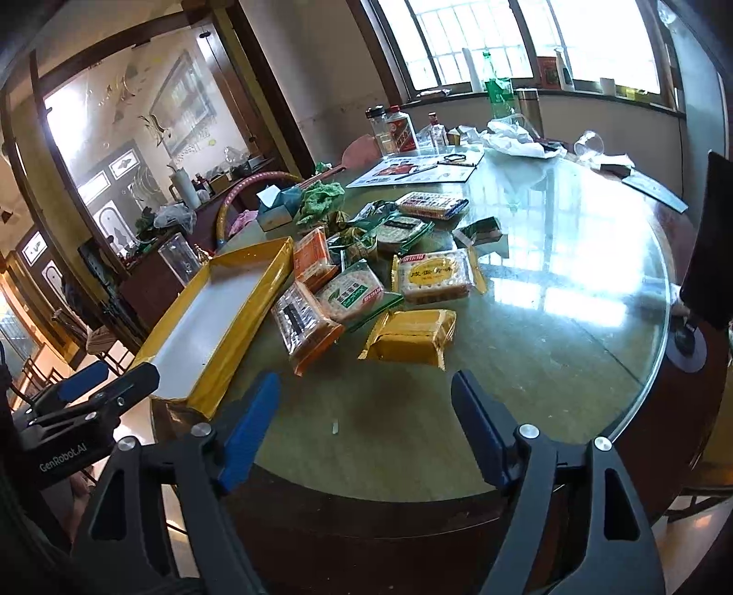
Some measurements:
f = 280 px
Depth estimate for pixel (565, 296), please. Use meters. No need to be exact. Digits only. 0.26
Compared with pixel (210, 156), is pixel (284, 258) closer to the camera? Yes
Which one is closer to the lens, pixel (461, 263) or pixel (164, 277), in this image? pixel (461, 263)
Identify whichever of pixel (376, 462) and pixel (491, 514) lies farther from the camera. pixel (376, 462)
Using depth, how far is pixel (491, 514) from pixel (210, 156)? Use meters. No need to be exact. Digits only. 1.96
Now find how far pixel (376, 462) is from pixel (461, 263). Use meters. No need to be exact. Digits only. 0.22
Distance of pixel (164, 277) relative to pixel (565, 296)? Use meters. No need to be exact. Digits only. 1.59
